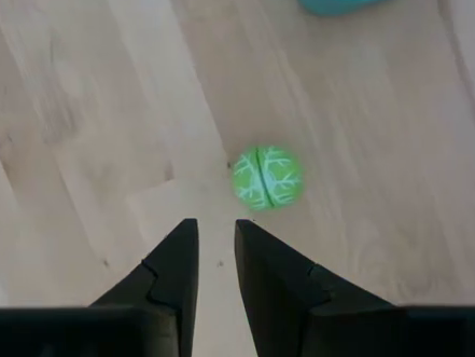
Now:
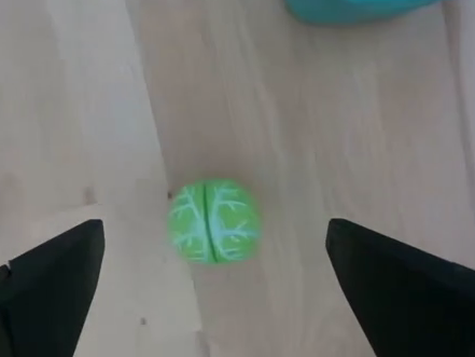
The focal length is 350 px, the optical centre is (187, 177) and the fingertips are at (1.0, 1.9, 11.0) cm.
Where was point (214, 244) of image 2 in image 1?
[269, 192]
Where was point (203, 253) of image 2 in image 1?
[261, 201]
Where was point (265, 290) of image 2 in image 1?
[314, 228]
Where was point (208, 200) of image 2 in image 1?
[260, 161]
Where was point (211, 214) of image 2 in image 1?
[264, 171]
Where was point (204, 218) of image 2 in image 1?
[259, 174]
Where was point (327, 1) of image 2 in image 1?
[328, 0]
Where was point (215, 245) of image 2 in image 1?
[270, 193]
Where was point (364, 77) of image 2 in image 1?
[370, 50]
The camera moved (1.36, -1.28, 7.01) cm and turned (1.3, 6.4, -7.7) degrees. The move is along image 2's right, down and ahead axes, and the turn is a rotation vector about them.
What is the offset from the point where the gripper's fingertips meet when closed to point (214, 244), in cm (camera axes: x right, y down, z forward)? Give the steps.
In image 1: (269, 192)
Lens distortion: small
Without the rotation = (269, 192) rotated by (-1.3, -6.4, 7.7) degrees = (226, 208)
Shift in y = 208 - 244 = -36 px
Pixels from centre = 208 - 177 = 31 px
Depth = (focal length * move down - pixels from centre * move ahead) / shift = (350 * (-1.28) - 31 * 7.01) / (-36) = (-448 - 217.31) / (-36) = -665.31 / (-36) = 18.5 cm
Right of the camera = (x - centre x) * depth / focal length = (214 - 187) * 18.5 / 350 = 1.4 cm
Down from the camera = (y - centre y) * depth / focal length = (244 - 177) * 18.5 / 350 = 3.5 cm
Offset = (right, down, depth) - fingertips = (1.4, 3.5, 18.5) - (1.0, 1.9, 11.0) = (0.4, 1.6, 7.5) cm
Between the fingers? no
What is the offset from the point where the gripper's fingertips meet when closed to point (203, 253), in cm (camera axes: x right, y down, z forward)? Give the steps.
In image 1: (261, 201)
Lens distortion: small
Without the rotation = (261, 201) rotated by (-1.3, -6.4, 7.7) degrees = (217, 215)
Shift in y = 215 - 253 = -38 px
Pixels from centre = 215 - 177 = 38 px
Depth = (focal length * move down - pixels from centre * move ahead) / shift = (350 * (-1.28) - 38 * 7.01) / (-38) = (-448 - 266.38) / (-38) = -714.38 / (-38) = 18.8 cm
Right of the camera = (x - centre x) * depth / focal length = (203 - 187) * 18.8 / 350 = 0.9 cm
Down from the camera = (y - centre y) * depth / focal length = (253 - 177) * 18.8 / 350 = 4.1 cm
Offset = (right, down, depth) - fingertips = (0.9, 4.1, 18.8) - (1.0, 1.9, 11.0) = (-0.1, 2.2, 7.8) cm
Between the fingers? no
